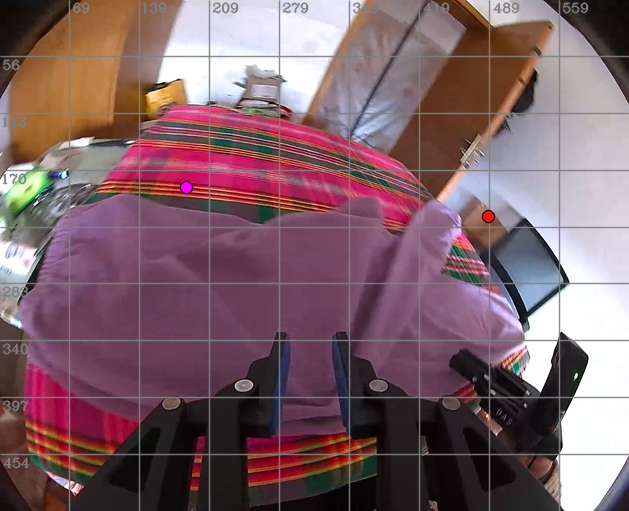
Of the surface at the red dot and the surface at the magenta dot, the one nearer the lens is the surface at the magenta dot.
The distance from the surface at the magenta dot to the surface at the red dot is 147 centimeters.
